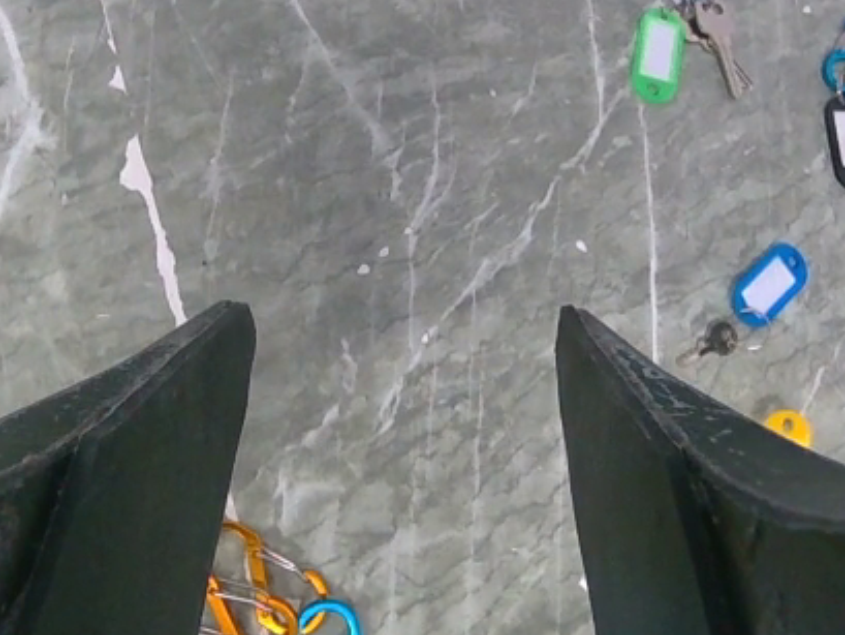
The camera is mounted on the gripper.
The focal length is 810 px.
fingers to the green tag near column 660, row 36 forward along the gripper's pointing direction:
23 cm
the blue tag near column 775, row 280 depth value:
36 cm
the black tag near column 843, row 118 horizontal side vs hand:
right
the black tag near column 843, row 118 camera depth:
40 cm
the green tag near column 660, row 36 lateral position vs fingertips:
right 10 cm
